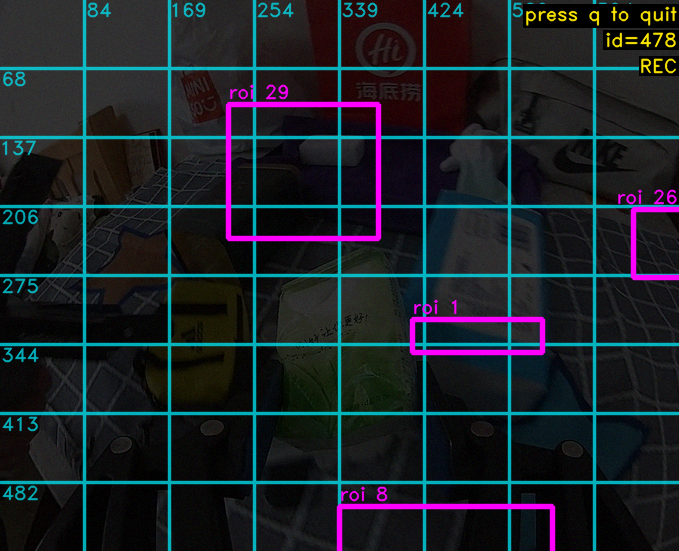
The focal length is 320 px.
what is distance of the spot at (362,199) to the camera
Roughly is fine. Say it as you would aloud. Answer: twenty-nine centimetres
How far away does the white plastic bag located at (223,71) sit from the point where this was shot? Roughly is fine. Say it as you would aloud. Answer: thirty-seven centimetres
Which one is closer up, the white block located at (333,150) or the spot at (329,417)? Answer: the spot at (329,417)
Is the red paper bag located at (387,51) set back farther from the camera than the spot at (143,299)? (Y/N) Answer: Y
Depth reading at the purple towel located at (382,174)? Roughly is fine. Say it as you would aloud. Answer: thirty-eight centimetres
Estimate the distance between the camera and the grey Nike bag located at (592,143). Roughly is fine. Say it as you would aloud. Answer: thirty centimetres
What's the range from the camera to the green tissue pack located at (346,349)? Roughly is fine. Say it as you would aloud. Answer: eleven centimetres
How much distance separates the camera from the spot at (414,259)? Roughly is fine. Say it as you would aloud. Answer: twenty-seven centimetres
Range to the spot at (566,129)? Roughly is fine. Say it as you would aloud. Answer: thirty-one centimetres
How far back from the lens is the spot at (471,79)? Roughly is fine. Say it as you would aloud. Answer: forty-one centimetres
